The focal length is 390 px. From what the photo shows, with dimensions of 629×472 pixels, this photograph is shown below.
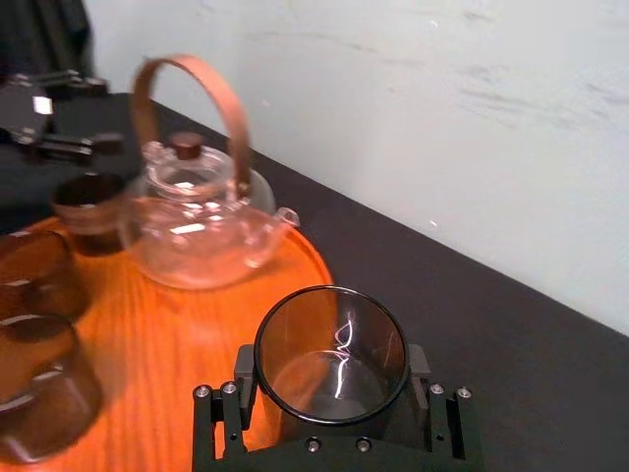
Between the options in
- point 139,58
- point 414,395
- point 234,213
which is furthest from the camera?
point 139,58

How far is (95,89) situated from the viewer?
369 mm

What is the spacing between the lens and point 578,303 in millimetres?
373

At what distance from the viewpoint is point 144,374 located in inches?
10.97

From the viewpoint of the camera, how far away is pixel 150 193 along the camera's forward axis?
1.077 feet

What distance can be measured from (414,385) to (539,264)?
289mm

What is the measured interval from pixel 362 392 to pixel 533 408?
0.549ft

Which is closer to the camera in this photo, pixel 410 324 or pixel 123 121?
pixel 410 324

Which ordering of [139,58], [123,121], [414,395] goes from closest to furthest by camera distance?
1. [414,395]
2. [123,121]
3. [139,58]

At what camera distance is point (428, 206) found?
0.444 m

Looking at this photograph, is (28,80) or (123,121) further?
(123,121)

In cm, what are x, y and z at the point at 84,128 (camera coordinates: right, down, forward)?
(-39.4, -19.2, 64.9)

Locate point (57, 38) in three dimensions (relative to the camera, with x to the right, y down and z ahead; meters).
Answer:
(-0.554, -0.434, 0.819)

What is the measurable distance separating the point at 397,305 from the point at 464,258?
0.372 feet

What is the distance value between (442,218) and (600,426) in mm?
236

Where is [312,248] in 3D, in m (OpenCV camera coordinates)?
(-0.005, 0.006, 0.385)

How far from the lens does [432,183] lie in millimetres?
427

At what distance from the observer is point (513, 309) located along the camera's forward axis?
0.358m

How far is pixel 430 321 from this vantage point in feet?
1.117

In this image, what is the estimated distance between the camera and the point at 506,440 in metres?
0.258

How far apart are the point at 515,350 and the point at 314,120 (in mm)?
354

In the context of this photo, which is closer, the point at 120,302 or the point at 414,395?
the point at 414,395

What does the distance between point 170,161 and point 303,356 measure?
22.0 centimetres
